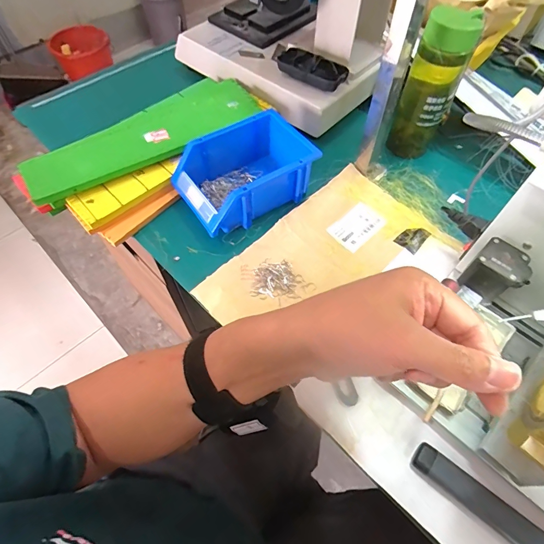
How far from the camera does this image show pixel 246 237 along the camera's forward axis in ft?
1.670

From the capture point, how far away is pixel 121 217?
1.667 feet

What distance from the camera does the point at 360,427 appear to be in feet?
1.250

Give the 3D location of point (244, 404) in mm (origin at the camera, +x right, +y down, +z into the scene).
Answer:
(-22, 103, 280)

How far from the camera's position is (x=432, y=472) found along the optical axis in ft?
1.150

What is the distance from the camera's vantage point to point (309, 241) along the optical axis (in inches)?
19.96

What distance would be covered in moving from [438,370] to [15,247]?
1.758 meters

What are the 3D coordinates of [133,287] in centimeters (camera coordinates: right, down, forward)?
(-50.1, 5.8, 131.8)

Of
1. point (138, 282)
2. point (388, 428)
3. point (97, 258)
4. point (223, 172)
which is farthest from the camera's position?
point (97, 258)

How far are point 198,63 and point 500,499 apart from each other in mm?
820

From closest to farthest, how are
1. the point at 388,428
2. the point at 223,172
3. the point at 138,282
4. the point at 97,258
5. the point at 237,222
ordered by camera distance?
the point at 388,428
the point at 237,222
the point at 223,172
the point at 138,282
the point at 97,258

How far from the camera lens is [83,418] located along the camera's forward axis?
30.2 cm

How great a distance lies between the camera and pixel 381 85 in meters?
0.456

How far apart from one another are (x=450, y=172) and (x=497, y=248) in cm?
26.5

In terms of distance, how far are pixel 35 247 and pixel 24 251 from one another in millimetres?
44

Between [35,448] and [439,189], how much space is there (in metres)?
0.588

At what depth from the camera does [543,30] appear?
0.743 metres

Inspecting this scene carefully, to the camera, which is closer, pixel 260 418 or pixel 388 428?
pixel 260 418

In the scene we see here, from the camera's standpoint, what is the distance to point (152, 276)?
1.323 m

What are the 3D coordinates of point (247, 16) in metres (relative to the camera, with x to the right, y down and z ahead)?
(-0.046, -0.479, 0.680)

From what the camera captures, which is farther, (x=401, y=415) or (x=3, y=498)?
(x=401, y=415)

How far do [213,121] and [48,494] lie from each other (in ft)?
1.684

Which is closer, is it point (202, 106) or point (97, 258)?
point (202, 106)
